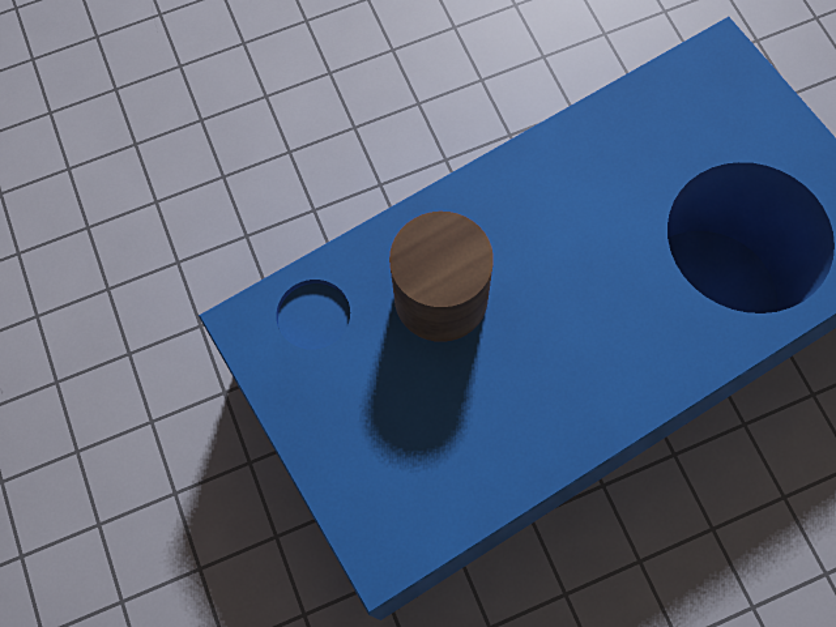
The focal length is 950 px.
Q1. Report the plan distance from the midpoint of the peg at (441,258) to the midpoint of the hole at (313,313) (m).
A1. 0.04 m

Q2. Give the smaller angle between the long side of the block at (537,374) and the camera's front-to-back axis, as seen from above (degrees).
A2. 62°

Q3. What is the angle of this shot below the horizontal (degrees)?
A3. 70°

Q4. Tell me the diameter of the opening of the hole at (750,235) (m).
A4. 0.05 m

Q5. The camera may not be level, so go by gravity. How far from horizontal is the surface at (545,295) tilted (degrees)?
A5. 0°

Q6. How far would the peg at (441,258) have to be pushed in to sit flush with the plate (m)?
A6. 0.03 m

